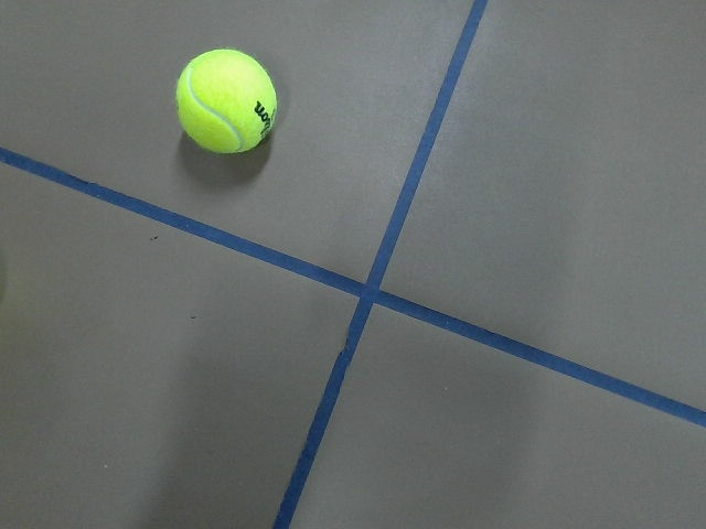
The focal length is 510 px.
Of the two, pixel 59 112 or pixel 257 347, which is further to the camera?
pixel 59 112

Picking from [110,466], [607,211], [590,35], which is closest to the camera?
[110,466]

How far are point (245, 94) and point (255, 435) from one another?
0.224 metres

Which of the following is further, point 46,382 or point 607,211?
point 607,211

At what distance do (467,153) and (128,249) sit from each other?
25.6 cm

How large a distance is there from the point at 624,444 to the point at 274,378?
9.55 inches

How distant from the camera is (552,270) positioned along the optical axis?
0.365 metres

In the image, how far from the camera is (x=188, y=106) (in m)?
0.324

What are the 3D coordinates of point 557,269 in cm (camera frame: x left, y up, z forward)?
(-14.6, -0.5, 36.6)

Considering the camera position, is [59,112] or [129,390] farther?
[59,112]

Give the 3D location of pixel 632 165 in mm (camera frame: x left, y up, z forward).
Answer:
(-208, 73, 380)

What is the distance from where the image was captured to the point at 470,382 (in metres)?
0.351

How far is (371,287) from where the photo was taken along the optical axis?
14.21 inches

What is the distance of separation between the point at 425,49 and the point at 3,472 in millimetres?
423

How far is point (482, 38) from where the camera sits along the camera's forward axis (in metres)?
0.397

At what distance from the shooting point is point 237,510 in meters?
0.334

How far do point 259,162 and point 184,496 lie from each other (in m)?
0.235

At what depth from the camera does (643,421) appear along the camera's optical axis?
348mm

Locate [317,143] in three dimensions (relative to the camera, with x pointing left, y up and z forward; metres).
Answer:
(0.028, 0.089, 0.379)

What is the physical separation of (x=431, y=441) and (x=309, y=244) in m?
0.160

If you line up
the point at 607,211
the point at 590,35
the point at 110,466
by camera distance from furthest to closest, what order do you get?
1. the point at 590,35
2. the point at 607,211
3. the point at 110,466

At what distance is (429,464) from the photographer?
34.1cm

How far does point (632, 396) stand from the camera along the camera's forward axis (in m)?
0.350
